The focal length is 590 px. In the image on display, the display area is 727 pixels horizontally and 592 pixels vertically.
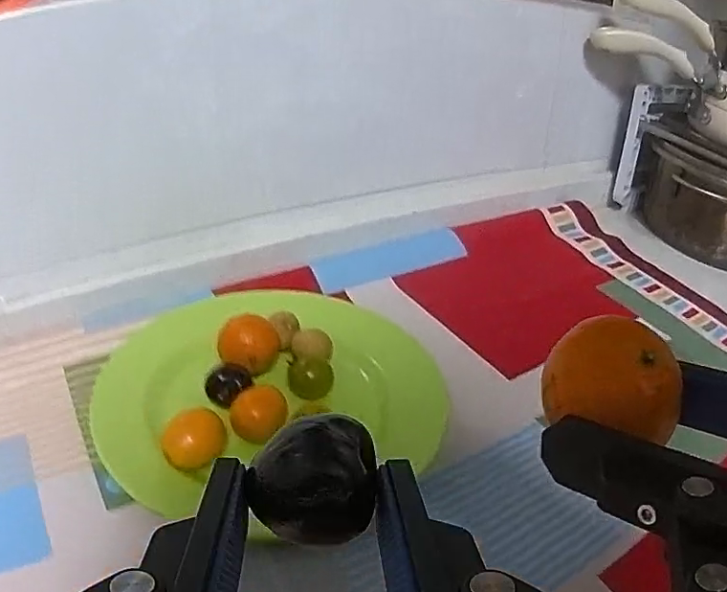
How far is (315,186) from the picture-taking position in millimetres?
488

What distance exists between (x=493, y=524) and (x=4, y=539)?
10.72 inches

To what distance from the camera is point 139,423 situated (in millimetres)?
328

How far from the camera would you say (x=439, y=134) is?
536 millimetres

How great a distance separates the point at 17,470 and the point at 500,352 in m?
0.349

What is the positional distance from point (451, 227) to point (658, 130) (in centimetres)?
30.2

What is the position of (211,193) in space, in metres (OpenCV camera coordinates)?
(-0.116, -0.080, 0.439)

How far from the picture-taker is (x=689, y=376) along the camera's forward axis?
14.9 centimetres

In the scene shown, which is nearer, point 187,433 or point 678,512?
point 678,512

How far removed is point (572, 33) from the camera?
0.566 metres

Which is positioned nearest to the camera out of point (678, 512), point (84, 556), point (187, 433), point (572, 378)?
point (678, 512)

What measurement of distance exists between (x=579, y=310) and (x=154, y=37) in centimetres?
40.6

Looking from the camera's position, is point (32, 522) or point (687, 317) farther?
point (687, 317)

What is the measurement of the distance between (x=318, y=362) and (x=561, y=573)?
196mm

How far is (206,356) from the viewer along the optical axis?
1.297 feet

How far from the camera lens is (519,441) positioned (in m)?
0.359

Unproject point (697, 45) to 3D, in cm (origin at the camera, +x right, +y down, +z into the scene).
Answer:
(38.9, -28.9, 55.3)

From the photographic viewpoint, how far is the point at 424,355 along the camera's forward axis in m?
0.396

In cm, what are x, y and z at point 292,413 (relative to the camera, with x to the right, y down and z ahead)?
(-4.4, 7.3, 36.1)

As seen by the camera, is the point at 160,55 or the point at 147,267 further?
the point at 147,267

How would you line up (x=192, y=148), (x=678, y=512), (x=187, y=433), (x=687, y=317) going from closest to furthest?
(x=678, y=512)
(x=187, y=433)
(x=192, y=148)
(x=687, y=317)

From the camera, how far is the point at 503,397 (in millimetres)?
395

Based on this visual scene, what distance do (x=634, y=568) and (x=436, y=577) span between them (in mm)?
261
